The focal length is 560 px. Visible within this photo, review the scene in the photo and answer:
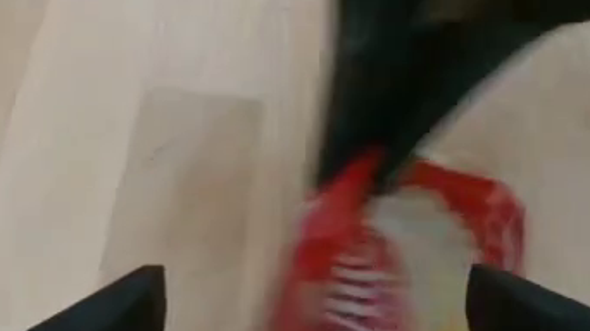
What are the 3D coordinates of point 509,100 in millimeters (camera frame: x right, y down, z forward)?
(86, -26, 229)

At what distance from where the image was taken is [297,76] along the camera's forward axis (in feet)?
0.731

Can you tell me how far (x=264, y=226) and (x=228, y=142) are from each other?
3.5 cm

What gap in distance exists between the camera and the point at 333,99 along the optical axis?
137 mm

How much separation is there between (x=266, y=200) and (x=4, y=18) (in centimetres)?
12.9

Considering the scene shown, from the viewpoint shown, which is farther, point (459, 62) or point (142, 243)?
point (142, 243)

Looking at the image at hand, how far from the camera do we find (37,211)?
0.606 feet

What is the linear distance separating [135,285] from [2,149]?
12.9cm

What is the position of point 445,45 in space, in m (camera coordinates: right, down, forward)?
(0.034, -0.027, 0.131)

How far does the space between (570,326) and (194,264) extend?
5.05 inches

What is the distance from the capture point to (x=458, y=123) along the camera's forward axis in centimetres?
22.2

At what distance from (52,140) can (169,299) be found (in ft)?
0.240

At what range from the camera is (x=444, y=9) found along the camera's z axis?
0.454 ft

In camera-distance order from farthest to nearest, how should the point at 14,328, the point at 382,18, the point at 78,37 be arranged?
the point at 78,37 → the point at 14,328 → the point at 382,18

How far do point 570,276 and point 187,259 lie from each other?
0.437 ft

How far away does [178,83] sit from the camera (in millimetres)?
215

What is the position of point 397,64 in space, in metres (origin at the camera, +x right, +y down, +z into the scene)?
(0.023, -0.023, 0.131)

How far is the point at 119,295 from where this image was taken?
89 millimetres

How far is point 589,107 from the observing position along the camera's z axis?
0.233 metres

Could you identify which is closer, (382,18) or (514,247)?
(382,18)

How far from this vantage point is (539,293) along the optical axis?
8.9 cm

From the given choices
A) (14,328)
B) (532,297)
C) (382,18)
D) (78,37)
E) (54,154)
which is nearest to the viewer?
(532,297)

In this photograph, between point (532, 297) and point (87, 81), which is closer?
point (532, 297)
